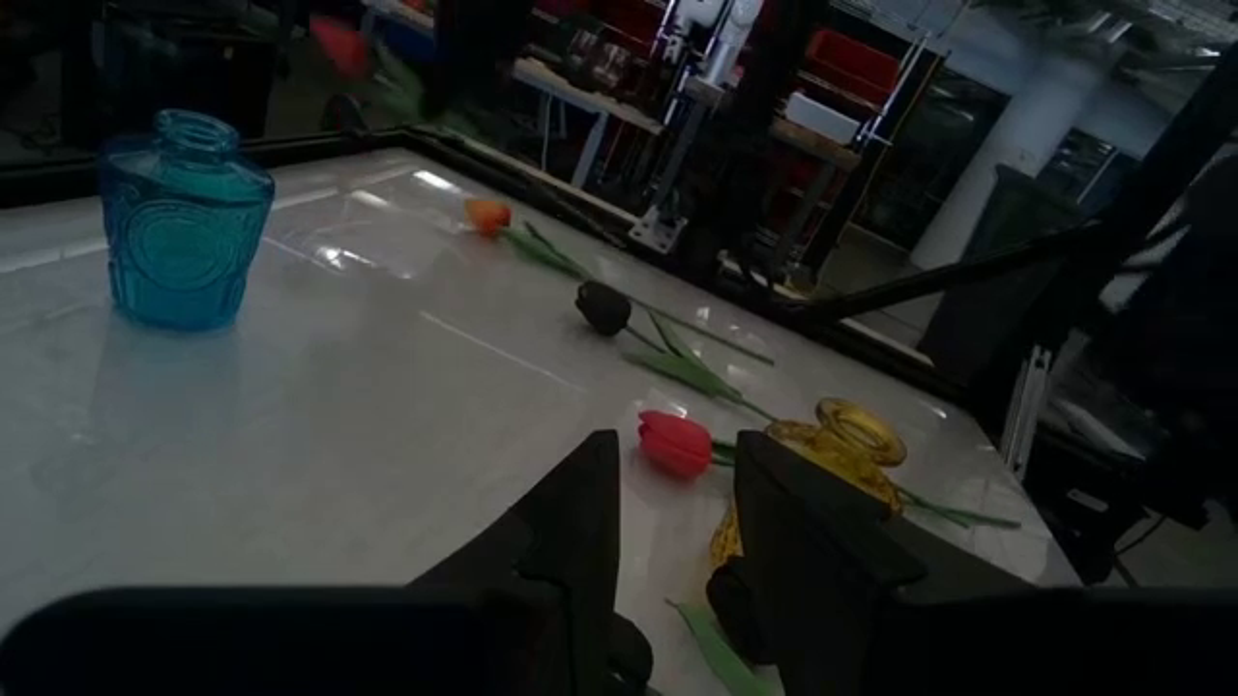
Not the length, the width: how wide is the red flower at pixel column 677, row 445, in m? 0.044 m.
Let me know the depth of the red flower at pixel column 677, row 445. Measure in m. 0.368 m.
